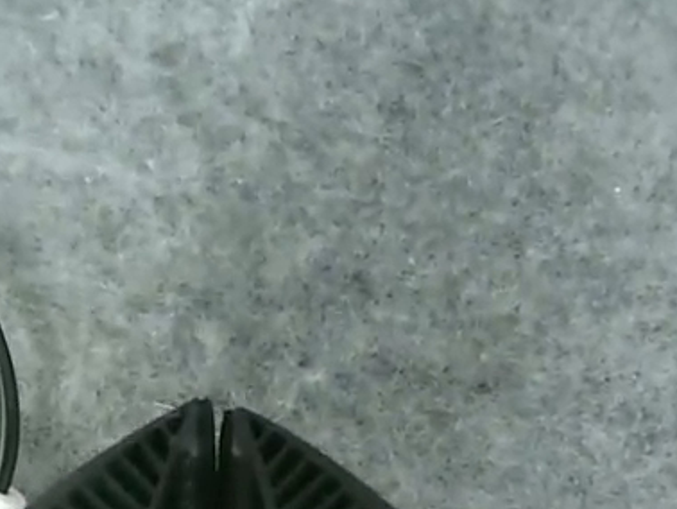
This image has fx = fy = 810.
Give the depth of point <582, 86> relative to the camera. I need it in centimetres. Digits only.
16.7
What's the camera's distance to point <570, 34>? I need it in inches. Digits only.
6.6
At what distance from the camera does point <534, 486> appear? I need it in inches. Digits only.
6.2
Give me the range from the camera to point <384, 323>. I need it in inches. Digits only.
6.2
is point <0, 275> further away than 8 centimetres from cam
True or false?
true
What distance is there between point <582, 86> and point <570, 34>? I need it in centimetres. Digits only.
1.1
